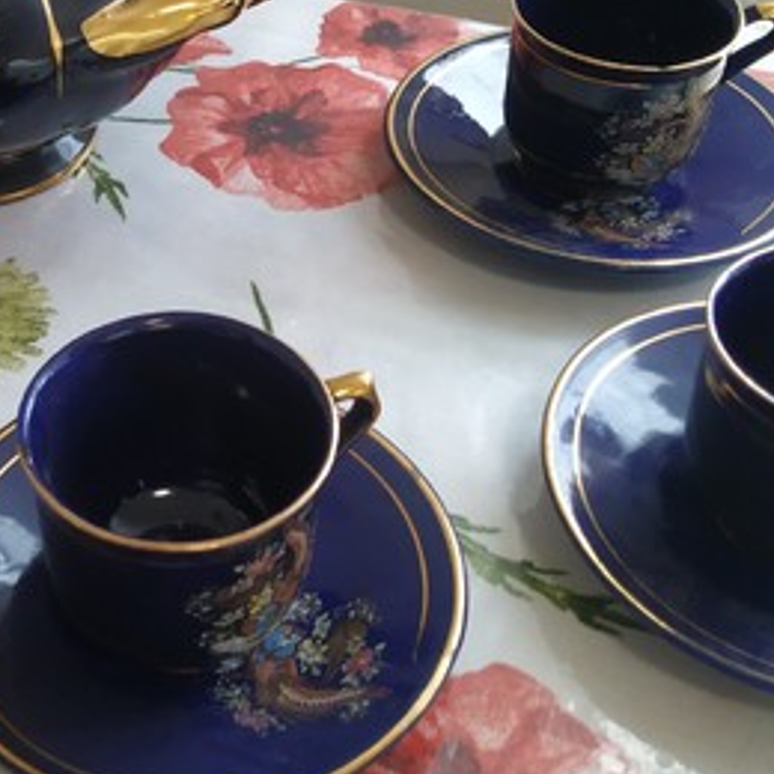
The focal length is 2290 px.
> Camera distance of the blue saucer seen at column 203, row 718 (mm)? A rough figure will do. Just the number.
503
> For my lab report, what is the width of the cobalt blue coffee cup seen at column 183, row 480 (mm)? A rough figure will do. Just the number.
70
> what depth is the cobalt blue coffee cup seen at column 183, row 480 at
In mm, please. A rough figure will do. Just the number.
559
